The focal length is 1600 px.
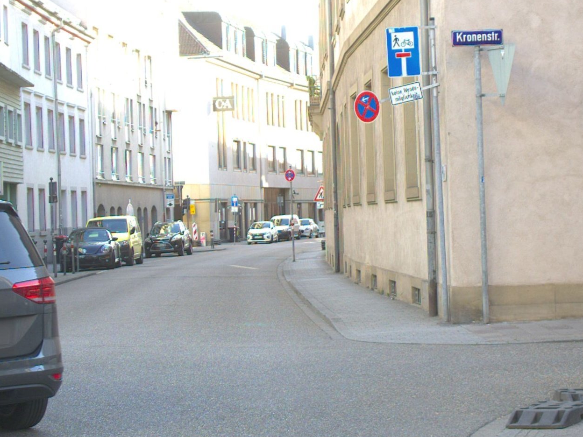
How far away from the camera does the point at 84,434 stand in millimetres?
10800

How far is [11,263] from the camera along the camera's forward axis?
9857mm

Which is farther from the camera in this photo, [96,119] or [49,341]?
[96,119]

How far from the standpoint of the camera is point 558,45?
20.5 m

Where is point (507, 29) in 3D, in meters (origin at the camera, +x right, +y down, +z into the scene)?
(2.74, -2.38, 20.45)

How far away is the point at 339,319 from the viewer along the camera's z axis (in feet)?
75.7

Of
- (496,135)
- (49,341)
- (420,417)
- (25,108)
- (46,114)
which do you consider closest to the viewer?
(49,341)

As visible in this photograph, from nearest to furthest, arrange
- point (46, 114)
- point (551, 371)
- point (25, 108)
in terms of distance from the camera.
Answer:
point (551, 371) → point (25, 108) → point (46, 114)

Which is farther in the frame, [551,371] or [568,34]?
[568,34]

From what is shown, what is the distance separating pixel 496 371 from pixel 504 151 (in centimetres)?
652

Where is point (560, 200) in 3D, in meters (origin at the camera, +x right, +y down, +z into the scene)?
(3.42, -0.23, 20.50)

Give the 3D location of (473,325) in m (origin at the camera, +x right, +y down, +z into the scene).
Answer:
(2.30, 1.35, 20.31)

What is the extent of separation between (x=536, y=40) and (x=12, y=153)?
32.4 m

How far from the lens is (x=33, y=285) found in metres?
9.86

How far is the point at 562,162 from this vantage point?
67.2ft

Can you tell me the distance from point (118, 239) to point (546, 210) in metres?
35.1

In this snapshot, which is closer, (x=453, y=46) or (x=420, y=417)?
(x=420, y=417)

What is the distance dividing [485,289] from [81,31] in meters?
48.1

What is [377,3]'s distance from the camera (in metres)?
30.4

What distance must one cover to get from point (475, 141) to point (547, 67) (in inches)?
51.6

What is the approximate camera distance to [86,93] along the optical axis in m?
67.3

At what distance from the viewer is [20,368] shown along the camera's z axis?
385 inches

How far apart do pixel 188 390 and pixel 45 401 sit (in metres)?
3.15
